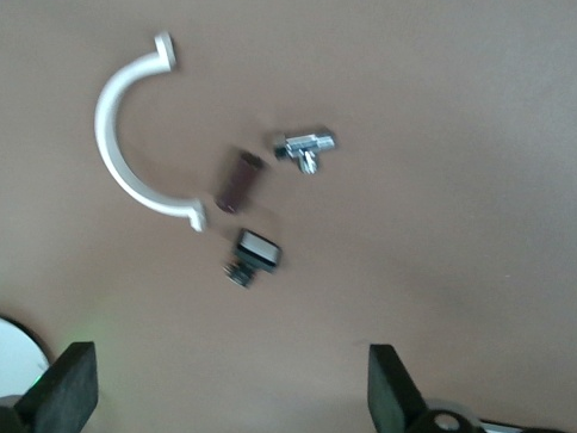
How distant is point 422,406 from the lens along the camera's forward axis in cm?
12.1

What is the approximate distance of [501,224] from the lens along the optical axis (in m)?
0.49

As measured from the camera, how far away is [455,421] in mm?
108

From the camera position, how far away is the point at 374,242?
0.51m

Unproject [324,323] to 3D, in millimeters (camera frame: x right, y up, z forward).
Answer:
(43, -129, 567)

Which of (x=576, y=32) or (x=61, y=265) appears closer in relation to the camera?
(x=576, y=32)

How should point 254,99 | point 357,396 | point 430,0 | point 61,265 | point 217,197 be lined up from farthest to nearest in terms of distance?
point 357,396, point 61,265, point 217,197, point 254,99, point 430,0

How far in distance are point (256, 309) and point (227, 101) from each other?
0.831 ft

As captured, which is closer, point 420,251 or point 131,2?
point 131,2

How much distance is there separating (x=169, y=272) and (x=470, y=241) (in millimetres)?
340

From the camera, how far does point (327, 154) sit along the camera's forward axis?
0.47 m

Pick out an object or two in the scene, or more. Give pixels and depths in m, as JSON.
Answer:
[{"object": "dark brown block", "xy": [236, 178], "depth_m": 0.462}, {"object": "white curved clamp", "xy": [105, 127], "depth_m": 0.453}, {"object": "brown table", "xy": [472, 47], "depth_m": 0.415}, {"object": "silver fitting", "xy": [305, 148], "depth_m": 0.449}]

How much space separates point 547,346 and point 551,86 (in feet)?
1.00

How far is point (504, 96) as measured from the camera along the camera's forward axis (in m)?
0.43

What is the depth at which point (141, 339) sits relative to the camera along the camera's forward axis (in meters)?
0.60

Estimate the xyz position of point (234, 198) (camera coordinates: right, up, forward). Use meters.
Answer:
(-0.056, 0.019, 0.472)

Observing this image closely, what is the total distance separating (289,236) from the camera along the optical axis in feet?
1.69

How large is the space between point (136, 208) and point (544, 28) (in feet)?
1.43
